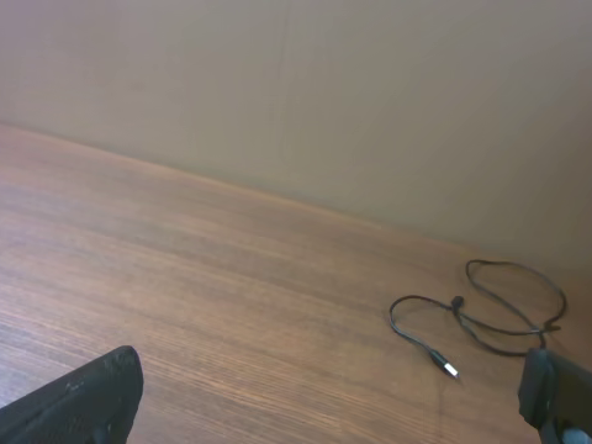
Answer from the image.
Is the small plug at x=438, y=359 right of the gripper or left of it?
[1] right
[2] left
1
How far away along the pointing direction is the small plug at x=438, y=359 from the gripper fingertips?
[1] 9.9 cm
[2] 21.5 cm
2
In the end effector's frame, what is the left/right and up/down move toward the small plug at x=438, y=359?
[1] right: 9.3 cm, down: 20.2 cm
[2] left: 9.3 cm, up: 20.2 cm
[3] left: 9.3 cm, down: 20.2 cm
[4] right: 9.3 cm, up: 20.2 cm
1
